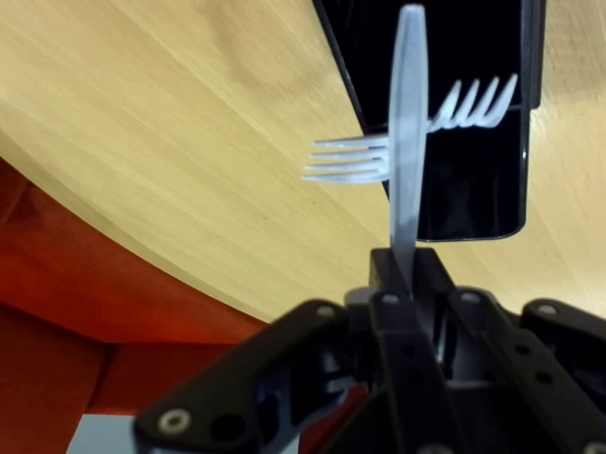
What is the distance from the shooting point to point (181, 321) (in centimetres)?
115.5

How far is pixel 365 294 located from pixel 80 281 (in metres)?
1.000

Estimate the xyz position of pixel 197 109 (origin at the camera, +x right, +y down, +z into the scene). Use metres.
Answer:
(-0.078, -0.087, 0.345)

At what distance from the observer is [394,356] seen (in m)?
0.095

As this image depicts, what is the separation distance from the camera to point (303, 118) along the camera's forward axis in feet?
1.110

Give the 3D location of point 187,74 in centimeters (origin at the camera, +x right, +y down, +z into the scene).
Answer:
(-7.8, -10.4, 31.7)

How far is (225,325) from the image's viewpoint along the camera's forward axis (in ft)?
3.730

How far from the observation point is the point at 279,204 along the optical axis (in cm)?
44.5

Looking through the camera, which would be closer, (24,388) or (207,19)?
(207,19)

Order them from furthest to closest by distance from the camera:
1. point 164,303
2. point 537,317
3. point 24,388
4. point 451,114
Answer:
point 24,388, point 164,303, point 451,114, point 537,317

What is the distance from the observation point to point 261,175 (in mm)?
407

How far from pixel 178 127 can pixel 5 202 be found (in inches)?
17.97

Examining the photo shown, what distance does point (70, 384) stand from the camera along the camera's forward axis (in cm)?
135.4

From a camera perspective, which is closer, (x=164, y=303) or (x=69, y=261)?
(x=69, y=261)

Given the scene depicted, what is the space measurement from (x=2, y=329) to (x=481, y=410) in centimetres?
141.8

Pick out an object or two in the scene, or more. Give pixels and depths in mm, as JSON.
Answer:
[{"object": "white fork", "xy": [447, 120], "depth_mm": 167}]

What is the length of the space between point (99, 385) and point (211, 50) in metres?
1.406

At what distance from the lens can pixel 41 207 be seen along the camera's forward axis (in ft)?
2.411
